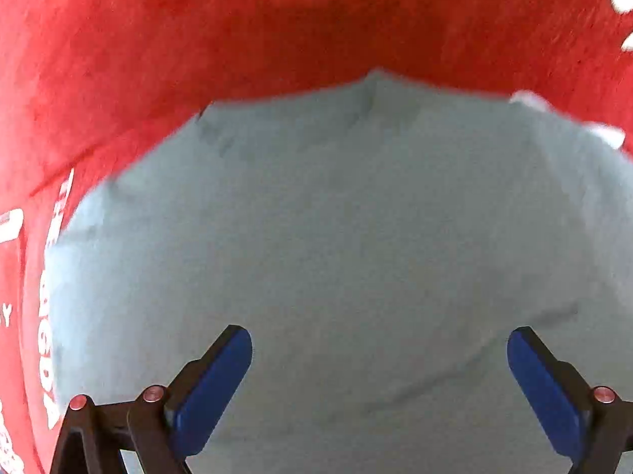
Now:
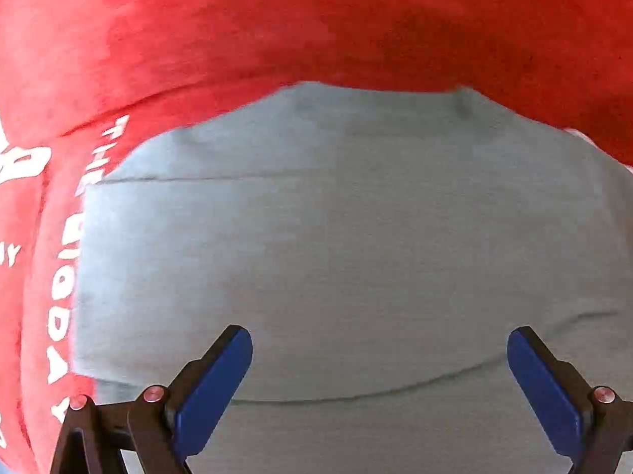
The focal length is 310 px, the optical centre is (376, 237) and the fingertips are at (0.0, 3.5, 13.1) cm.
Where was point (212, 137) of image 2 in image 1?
[140, 180]
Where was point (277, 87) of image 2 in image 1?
[188, 119]
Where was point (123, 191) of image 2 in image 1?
[76, 245]
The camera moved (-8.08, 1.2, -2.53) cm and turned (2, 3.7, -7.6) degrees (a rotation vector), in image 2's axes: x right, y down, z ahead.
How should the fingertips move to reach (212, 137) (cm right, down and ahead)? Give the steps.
Match in image 1: (140, 180)
Lens distortion: too large to triangulate
Estimated depth ≈ 20.7 cm
Right of the camera ≈ -12.7 cm
Down from the camera ≈ -7.7 cm
Offset = (right, down, depth) - fingertips = (-12.7, -7.7, 20.7) - (0.0, 3.5, 13.1) = (-12.7, -11.2, 7.6) cm
Would closing now pinch that exact spot? no
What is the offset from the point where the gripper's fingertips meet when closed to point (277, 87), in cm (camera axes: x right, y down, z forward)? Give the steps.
Match in image 1: (188, 119)
Lens distortion: too large to triangulate
Estimated depth ≈ 22.4 cm
Right of the camera ≈ -8.1 cm
Down from the camera ≈ -12.3 cm
Offset = (right, down, depth) - fingertips = (-8.1, -12.3, 22.4) - (0.0, 3.5, 13.1) = (-8.1, -15.8, 9.3) cm
Would closing now pinch that exact spot? no
